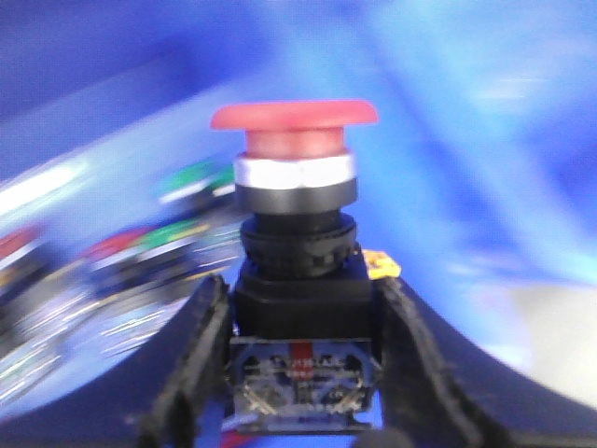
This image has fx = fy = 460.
Q: Which lies at a shorter distance from the camera: pixel <243, 216> or pixel <175, 124>?
A: pixel <243, 216>
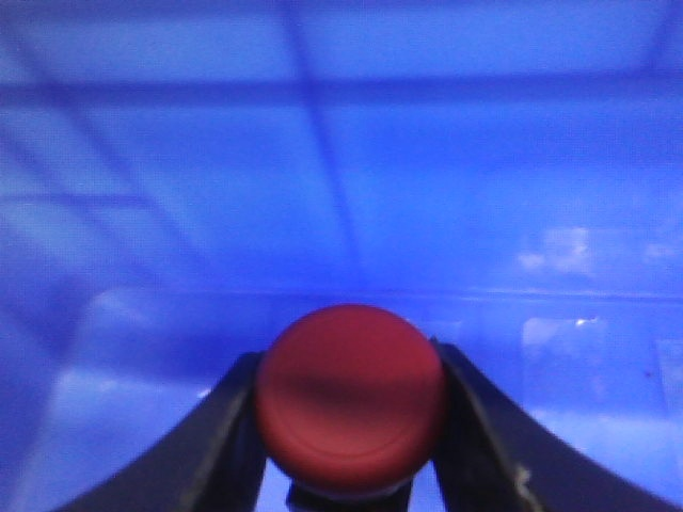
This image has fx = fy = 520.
Q: Which lies at a shorter distance from the camera: pixel <304, 291> or pixel <200, 42>?
A: pixel <200, 42>
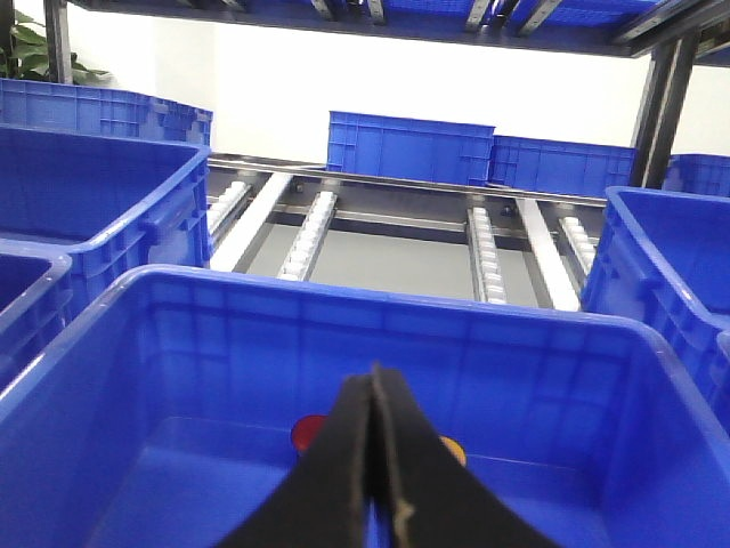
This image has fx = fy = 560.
Q: Which lies at a shorter distance from the camera: pixel <649, 445> or pixel <334, 408>?
A: pixel <334, 408>
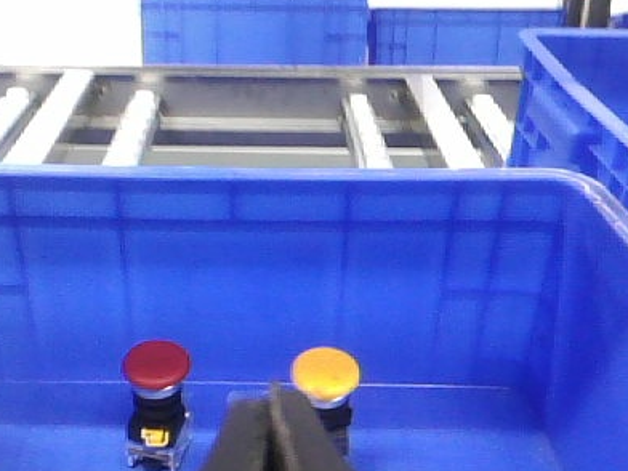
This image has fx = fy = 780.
Q: Which lies at a shorter distance from the camera: pixel <100, 374> or pixel <442, 53>?
A: pixel <100, 374>
